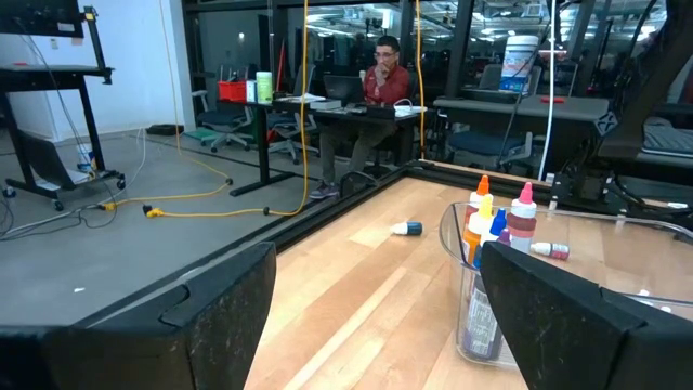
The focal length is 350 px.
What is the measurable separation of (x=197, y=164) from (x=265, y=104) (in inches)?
65.78

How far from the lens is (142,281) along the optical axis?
1810 millimetres

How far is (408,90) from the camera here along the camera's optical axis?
2.505 m

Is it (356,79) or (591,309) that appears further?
(356,79)

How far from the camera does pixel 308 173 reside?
355.5cm

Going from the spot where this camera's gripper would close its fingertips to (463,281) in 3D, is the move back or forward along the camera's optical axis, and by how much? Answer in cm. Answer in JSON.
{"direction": "forward", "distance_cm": 17.8}

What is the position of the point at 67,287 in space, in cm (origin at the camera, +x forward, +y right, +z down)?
(173.1, -140.8, 44.5)

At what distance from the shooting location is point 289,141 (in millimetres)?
3747

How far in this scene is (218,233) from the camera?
7.731 feet

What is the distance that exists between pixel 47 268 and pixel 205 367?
2.450 metres

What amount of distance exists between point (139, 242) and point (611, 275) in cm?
241.7

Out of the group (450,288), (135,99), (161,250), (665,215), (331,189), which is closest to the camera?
(450,288)

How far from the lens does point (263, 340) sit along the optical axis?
13.07 inches

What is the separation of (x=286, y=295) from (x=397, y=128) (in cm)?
202.2

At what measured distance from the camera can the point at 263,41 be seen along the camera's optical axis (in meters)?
4.136

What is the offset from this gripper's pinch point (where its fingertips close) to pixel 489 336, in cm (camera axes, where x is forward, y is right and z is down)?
(18.5, 10.9, 9.7)

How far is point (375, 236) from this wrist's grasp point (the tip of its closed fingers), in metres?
0.434

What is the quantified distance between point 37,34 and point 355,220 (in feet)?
9.443

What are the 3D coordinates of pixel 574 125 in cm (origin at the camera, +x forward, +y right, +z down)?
(90.7, 58.8, -19.2)

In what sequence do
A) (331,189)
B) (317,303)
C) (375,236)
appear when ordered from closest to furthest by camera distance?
(317,303) → (375,236) → (331,189)

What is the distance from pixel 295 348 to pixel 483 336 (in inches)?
6.63

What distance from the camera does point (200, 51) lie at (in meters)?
4.601

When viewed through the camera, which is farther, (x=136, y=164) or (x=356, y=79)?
(x=136, y=164)

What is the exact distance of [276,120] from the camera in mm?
3766

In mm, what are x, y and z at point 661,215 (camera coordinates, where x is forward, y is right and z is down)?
(617, 554, 29)

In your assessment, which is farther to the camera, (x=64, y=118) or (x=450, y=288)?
(x=64, y=118)

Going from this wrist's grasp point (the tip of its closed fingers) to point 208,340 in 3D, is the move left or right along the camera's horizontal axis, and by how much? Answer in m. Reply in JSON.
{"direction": "left", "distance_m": 0.037}
